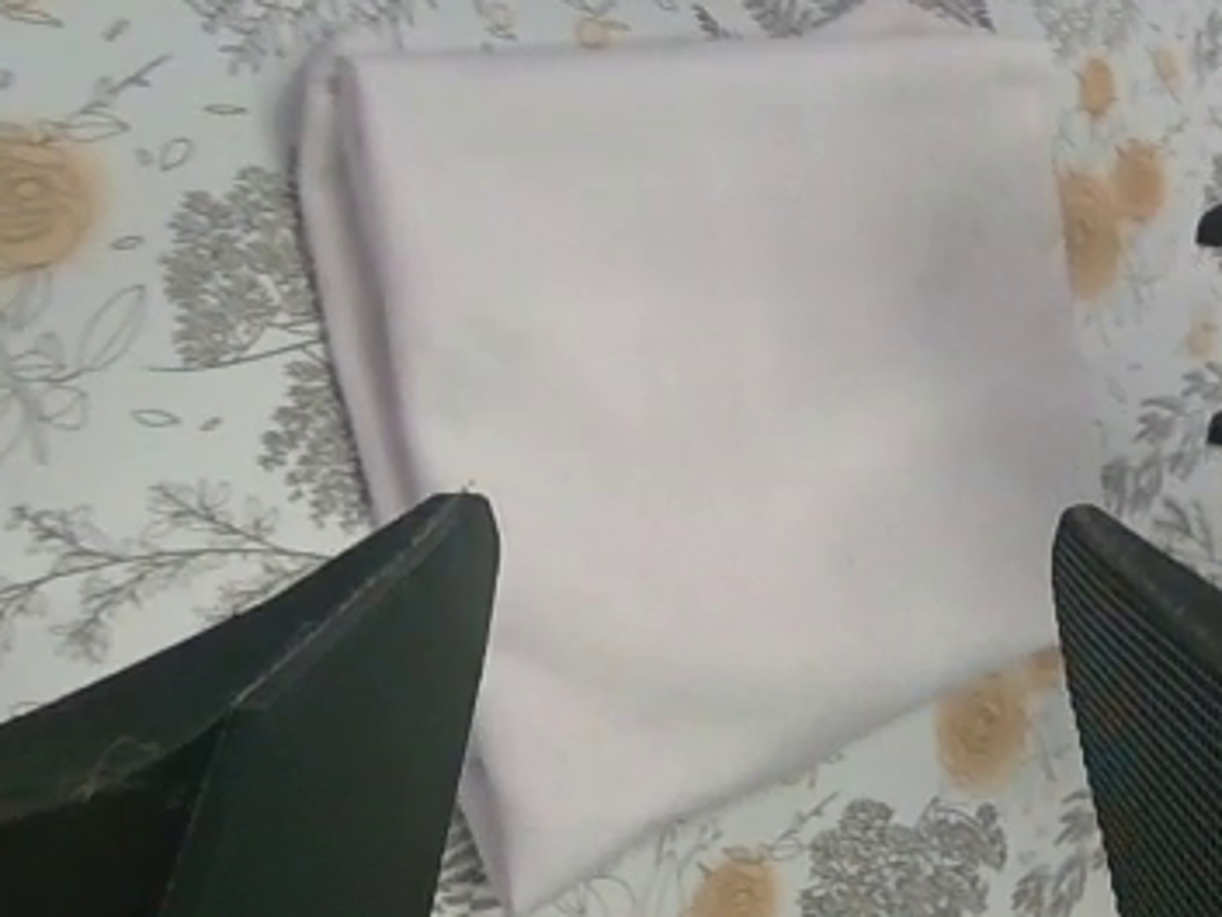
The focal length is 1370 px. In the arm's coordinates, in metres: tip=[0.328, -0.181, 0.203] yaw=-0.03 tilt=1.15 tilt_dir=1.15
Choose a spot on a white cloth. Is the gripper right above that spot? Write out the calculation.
White cloth: at (720, 303)
Where the gripper would land: (215, 535)
Gap right in the picture: about 0.131 m
Gap up in the picture: about 0.064 m
Picture right, in the arm's axes = (cos(yaw), sin(yaw)) = (cos(-0.03), sin(-0.03)) = (1.000, -0.030)
Picture up, in the arm's axes = (-sin(yaw), cos(yaw)) = (0.030, 1.000)
Move = gap right * picture right + gap up * picture up = 0.131 * (1.000, -0.030) + 0.064 * (0.030, 1.000) = (0.133, 0.060) m
Goal = tip + move = (0.328, -0.181) + (0.133, 0.060) = (0.461, -0.121) m
Length of the move = sqrt(0.133^2 + 0.060^2) = 0.146 m
Lined up (within 0.02 m)? 0.146 >= 0.02, so no
